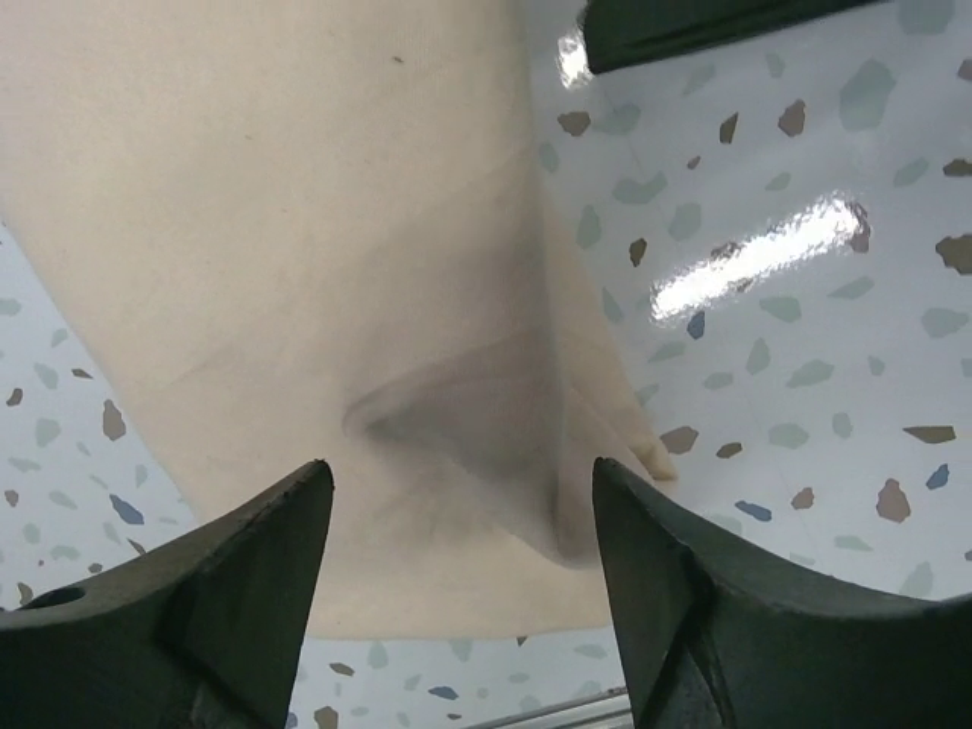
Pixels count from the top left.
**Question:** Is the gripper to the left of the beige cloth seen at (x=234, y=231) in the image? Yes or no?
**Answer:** no

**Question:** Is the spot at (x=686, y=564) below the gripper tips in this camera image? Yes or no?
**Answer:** yes

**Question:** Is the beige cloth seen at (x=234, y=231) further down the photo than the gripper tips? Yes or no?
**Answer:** no

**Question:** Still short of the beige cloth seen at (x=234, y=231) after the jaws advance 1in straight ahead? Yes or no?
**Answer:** yes

